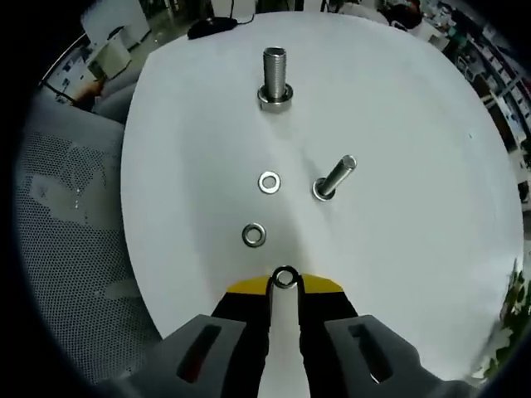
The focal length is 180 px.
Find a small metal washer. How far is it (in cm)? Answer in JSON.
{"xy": [266, 174], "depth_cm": 14.7}
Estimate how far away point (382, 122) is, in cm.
16.4
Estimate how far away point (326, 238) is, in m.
0.135
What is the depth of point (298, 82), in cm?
17.5
